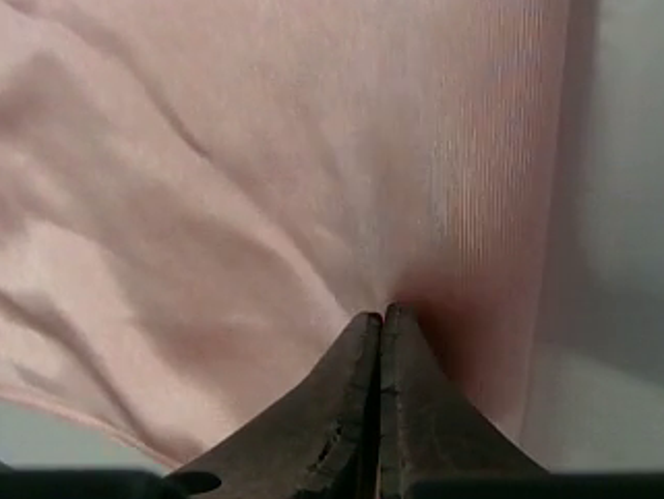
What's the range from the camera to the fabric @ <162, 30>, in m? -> Roughly 0.160 m.
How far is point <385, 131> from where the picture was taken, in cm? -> Roughly 14.0 cm.
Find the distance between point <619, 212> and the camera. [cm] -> Roughly 13.0 cm.
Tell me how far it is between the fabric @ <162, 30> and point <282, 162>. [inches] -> Roughly 1.4 in.
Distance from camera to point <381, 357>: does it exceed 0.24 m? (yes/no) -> No.
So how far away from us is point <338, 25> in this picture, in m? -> Roughly 0.138 m.
